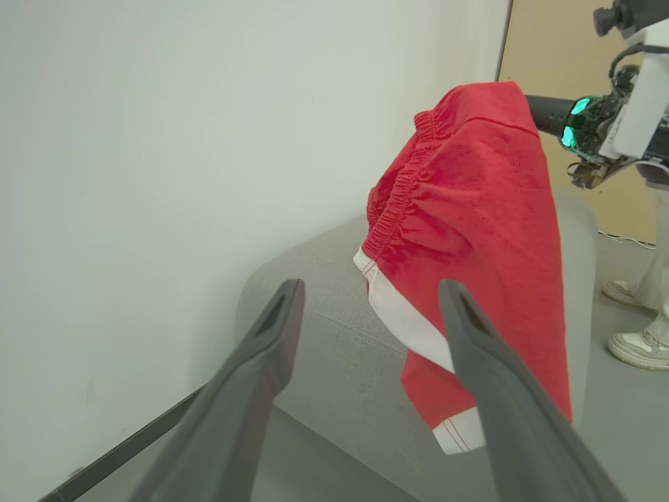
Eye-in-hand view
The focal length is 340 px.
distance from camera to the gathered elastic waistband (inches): 9.9
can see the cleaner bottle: NO.
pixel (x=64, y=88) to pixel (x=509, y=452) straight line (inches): 21.0
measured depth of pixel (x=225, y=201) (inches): 25.2
